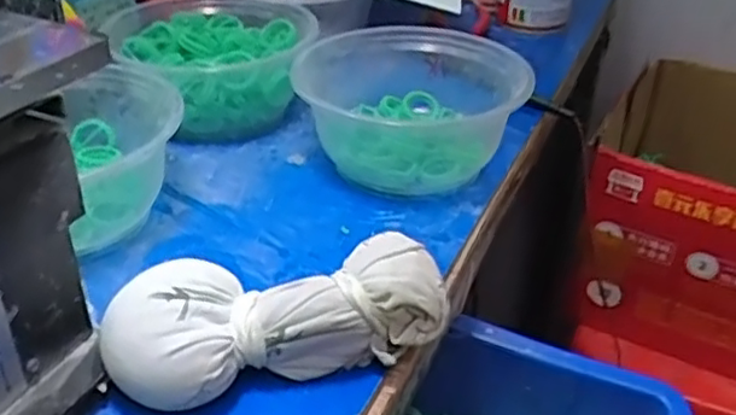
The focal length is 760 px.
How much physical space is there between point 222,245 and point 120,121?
0.348 feet

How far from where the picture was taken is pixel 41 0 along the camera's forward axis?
0.228m

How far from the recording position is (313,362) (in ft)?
1.005

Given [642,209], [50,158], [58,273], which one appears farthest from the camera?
[642,209]

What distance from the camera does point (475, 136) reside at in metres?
0.409

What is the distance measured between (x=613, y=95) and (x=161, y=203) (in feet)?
2.318

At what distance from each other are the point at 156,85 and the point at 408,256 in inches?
7.41

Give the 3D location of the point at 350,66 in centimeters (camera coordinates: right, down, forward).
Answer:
(-1.1, -8.9, 47.7)

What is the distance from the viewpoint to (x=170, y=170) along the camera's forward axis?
0.445 metres

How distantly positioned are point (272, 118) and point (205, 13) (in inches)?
3.90

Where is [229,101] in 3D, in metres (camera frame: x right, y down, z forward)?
(-0.085, -0.065, 0.465)

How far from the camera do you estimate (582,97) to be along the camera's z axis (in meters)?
0.932

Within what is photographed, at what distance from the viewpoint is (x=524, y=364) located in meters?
0.426

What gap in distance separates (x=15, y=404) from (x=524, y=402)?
0.906 ft

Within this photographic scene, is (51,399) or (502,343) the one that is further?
(502,343)

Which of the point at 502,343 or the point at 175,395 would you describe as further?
the point at 502,343

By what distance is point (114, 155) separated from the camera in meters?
0.429

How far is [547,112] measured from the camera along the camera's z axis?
1.731ft

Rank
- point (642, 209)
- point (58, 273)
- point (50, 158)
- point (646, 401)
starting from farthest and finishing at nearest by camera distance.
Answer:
point (642, 209)
point (646, 401)
point (58, 273)
point (50, 158)

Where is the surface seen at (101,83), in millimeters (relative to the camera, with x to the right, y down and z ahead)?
(-152, -71, 432)

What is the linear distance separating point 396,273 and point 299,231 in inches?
4.25

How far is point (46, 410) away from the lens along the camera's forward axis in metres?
0.276

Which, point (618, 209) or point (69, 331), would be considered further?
point (618, 209)
